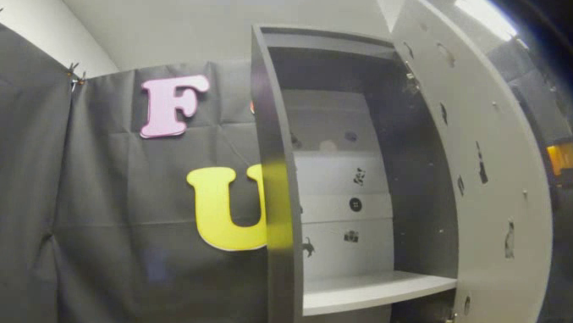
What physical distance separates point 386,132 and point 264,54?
1.554ft

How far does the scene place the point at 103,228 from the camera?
2.427 feet

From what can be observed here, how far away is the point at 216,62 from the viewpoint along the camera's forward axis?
1.19m

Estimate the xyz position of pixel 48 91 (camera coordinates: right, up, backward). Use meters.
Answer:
(-0.928, 0.415, -0.789)

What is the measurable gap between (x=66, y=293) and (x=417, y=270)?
114.6 cm

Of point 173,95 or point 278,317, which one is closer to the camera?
point 278,317

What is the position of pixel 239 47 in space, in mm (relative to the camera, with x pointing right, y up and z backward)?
(-369, 1344, -2574)

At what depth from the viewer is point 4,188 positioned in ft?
1.60

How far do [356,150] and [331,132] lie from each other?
100mm

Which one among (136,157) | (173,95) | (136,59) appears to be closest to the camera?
(136,157)

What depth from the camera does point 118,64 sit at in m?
2.44

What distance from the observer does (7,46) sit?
52.2cm

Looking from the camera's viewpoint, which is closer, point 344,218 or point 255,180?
point 344,218

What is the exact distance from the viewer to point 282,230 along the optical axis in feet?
1.58

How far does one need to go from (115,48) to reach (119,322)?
9.145ft

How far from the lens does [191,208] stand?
848 mm

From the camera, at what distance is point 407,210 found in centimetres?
70.9

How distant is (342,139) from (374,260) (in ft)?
1.38

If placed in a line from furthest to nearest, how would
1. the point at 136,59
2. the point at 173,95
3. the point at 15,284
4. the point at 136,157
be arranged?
the point at 136,59, the point at 173,95, the point at 136,157, the point at 15,284

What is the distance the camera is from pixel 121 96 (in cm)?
100.5

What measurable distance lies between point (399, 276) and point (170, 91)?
1.12 m

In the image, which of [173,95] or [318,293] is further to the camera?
[173,95]

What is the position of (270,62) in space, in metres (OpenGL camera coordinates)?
(-0.016, 0.227, -0.520)
